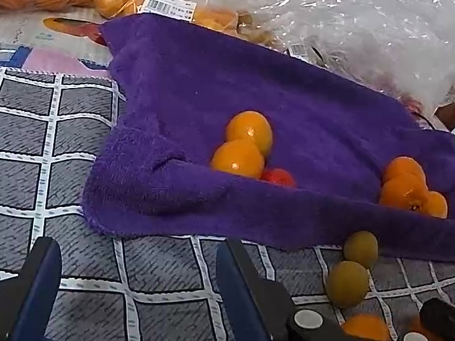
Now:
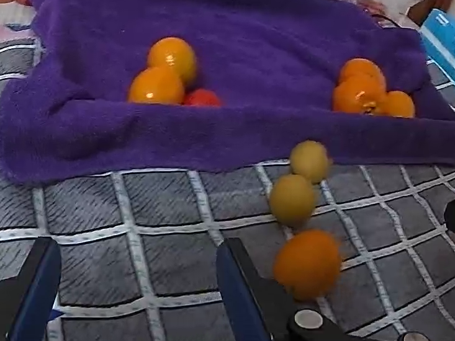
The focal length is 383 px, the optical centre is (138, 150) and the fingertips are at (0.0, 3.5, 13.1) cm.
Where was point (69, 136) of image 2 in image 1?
[166, 196]
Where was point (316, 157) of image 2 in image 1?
[369, 246]
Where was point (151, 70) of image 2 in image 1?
[237, 142]
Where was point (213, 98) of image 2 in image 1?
[288, 178]
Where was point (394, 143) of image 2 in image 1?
[427, 240]
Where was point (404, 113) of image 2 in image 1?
[439, 213]
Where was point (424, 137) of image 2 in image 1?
[451, 237]
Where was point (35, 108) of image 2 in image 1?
[138, 162]
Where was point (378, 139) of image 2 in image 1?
[416, 235]
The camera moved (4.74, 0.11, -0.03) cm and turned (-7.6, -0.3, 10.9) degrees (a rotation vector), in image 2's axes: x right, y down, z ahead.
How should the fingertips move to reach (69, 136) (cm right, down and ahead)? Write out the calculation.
Same point in image 1: (166, 196)
Lens distortion: small
Corrected for the turn = (166, 196) rotated by (7.6, 0.3, -10.9) degrees = (171, 139)
Parallax in x = 171 - 69 = 102 px
Pixels from centre = 171 - 138 = 33 px
Depth = (focal length * move right - pixels from centre * move ahead) / parallax = (383 * 4.74 - 33 * (-0.03)) / 102 = (1815.42 - (-0.99)) / 102 = 1816.41 / 102 = 17.8 cm
Right of the camera = (x - centre x) * depth / focal length = (69 - 138) * 17.8 / 383 = -3.2 cm
Down from the camera = (y - centre y) * depth / focal length = (136 - 150) * 17.8 / 383 = -0.7 cm
From the fingertips = (right, down, depth) - fingertips = (-3.2, -0.7, 17.8) - (0.0, 3.5, 13.1) = (-3.2, -4.2, 4.7) cm
If I closed now, would that point be between the fingertips? no
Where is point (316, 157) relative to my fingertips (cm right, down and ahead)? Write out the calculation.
Same point in image 1: (369, 246)
Lens distortion: too large to triangulate
Depth ≈ 20.5 cm
Right of the camera ≈ 10.3 cm
Down from the camera ≈ 0.4 cm
From the fingertips = (right, down, depth) - fingertips = (10.3, 0.4, 20.5) - (0.0, 3.5, 13.1) = (10.3, -3.1, 7.4) cm
If I closed now, would that point be between the fingertips? no
